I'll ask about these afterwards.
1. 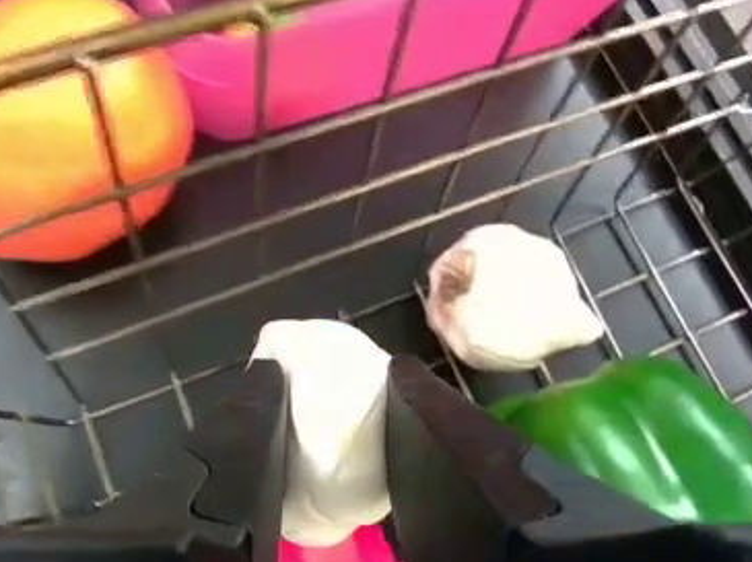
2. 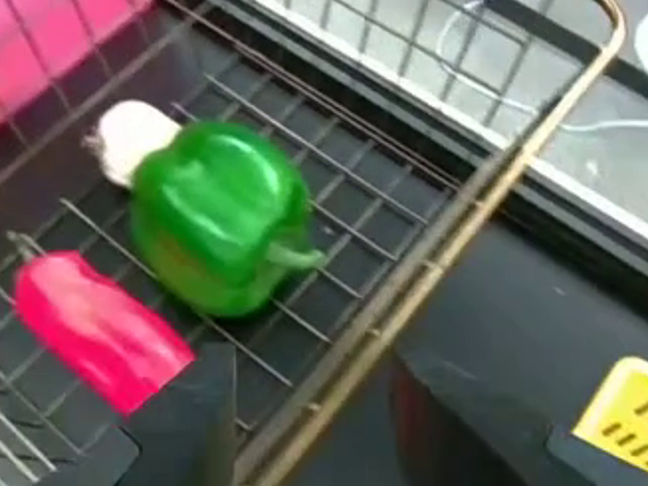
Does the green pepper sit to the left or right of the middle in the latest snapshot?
Left

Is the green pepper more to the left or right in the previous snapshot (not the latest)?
Right

